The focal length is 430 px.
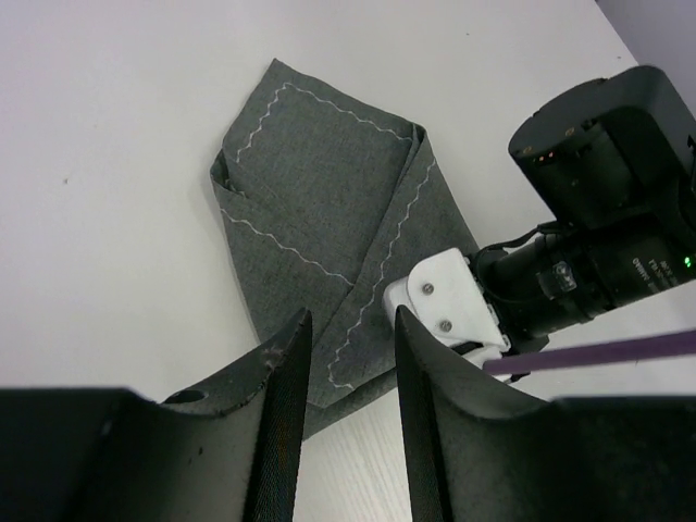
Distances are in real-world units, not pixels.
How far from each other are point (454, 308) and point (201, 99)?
0.332 meters

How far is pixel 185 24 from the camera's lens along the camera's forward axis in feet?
1.431

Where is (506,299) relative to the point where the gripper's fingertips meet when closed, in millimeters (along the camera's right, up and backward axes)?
(94, -4, -110)

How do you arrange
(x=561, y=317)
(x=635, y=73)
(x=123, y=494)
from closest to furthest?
(x=123, y=494) < (x=635, y=73) < (x=561, y=317)

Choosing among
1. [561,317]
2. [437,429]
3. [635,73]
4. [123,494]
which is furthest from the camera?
[561,317]

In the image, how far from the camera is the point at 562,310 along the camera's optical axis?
0.246m

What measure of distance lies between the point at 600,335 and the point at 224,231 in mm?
385

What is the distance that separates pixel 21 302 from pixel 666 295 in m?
0.623

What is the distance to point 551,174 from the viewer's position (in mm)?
206

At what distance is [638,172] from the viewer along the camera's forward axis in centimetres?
19.5

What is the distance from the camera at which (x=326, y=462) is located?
31.9 centimetres

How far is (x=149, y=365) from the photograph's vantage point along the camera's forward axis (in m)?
0.310

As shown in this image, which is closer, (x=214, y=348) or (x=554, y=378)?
(x=214, y=348)

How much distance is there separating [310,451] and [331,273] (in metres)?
0.144

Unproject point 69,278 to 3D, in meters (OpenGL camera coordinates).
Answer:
(-0.214, -0.012, -0.316)

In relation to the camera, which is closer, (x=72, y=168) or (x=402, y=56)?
(x=72, y=168)

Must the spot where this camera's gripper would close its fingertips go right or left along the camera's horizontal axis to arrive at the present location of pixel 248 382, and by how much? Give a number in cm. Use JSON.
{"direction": "left", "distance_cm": 2.0}

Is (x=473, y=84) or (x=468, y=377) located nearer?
(x=468, y=377)

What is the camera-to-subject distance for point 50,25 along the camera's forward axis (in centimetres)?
39.2

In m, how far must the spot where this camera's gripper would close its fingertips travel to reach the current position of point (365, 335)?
0.206

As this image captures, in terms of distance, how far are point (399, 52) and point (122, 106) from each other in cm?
31.3

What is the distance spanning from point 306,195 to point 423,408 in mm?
329

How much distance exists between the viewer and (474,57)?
0.544m

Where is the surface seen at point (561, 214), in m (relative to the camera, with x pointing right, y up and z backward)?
(0.110, 0.026, -0.224)

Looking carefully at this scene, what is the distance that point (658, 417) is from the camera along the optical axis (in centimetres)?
3.3

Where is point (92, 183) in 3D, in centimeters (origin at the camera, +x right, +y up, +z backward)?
(-21.5, 6.6, -34.8)

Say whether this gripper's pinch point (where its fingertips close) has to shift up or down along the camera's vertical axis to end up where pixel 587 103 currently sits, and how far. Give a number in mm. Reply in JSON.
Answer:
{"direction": "up", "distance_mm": 92}
